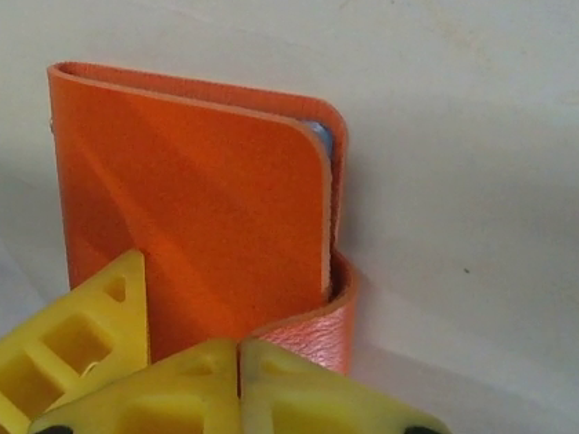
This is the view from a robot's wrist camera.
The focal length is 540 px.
> What's the straight distance from point column 161, row 102 over to point column 324, row 68, in cm? Tell me briefly.
It's about 3.3 cm.
> What's the straight distance from point column 337, row 383 over to the card holder at column 185, row 193, in cm? Tell me briefly.
It's about 5.1 cm.
> What's the straight distance from point column 164, row 32 over to point column 560, row 79, in cm? Tell me briefly.
It's about 7.4 cm.
> What's the straight distance from point column 491, row 261 over to point column 411, row 412, in cm? Tell me briefly.
It's about 3.8 cm.
